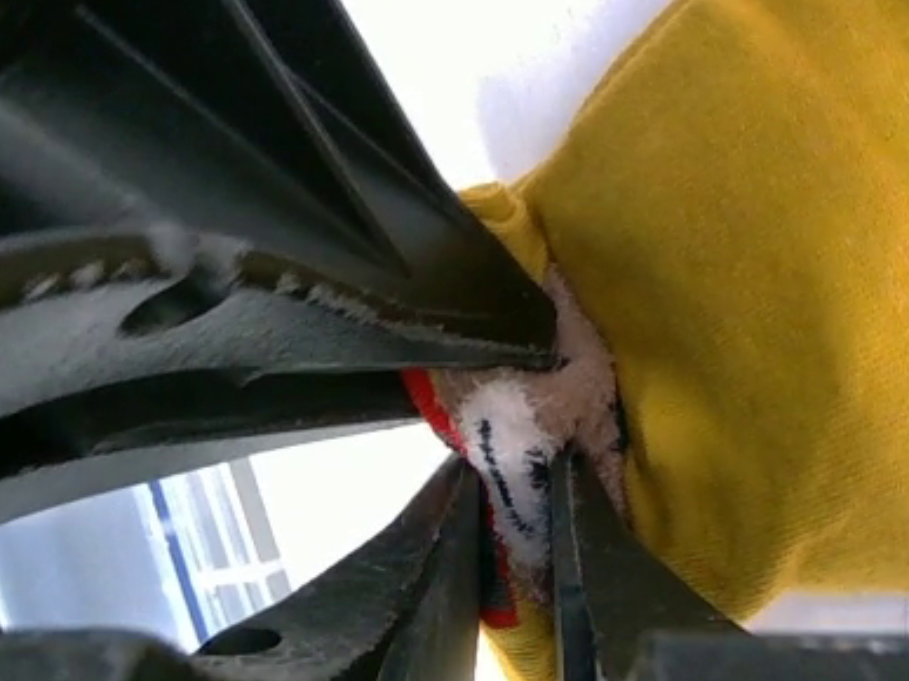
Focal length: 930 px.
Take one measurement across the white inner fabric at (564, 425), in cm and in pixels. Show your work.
Real size ≈ 2.4 cm
Edges: (473, 463), (616, 404)
Size in the image = √((616 − 473)² + (463 − 404)²) = 155 px
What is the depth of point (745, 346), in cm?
11.8
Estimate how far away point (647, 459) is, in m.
0.133
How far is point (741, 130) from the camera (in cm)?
11.2
